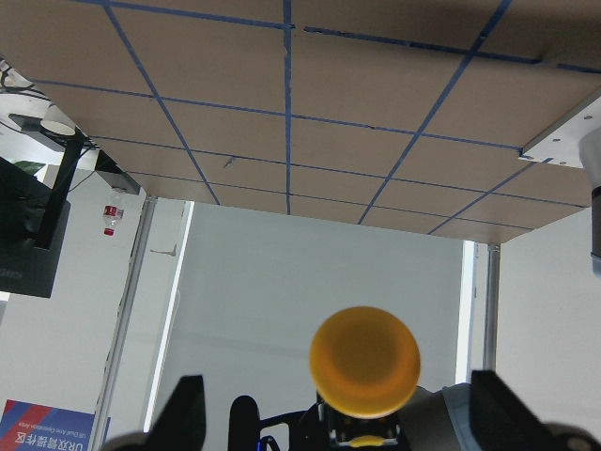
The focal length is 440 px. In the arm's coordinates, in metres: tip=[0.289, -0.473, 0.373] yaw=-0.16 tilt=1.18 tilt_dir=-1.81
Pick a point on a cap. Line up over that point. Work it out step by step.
Cap: at (365, 362)
Going straight down, the gripper lands: above the picture
Gap right in the picture ≈ 0.009 m
Gap up in the picture ≈ 0.009 m, ignoring height (the point only appears below the landing spot because of the viewpoint)
Picture right, in the arm's axes = (cos(yaw), sin(yaw)) = (cos(-0.16), sin(-0.16)) = (0.987, -0.159)
Picture up, in the arm's axes = (-sin(yaw), cos(yaw)) = (0.159, 0.987)
Move = gap right × picture right + gap up × picture up = 0.009 × (0.987, -0.159) + 0.009 × (0.159, 0.987) = (0.010, 0.007) m
New position = tip + move = (0.289, -0.473) + (0.010, 0.007) = (0.299, -0.466) m
Distance to move = √(0.010² + 0.007²) = 0.012 m
Lined up before moving (within 0.02 m)? 0.012 < 0.02, so yes
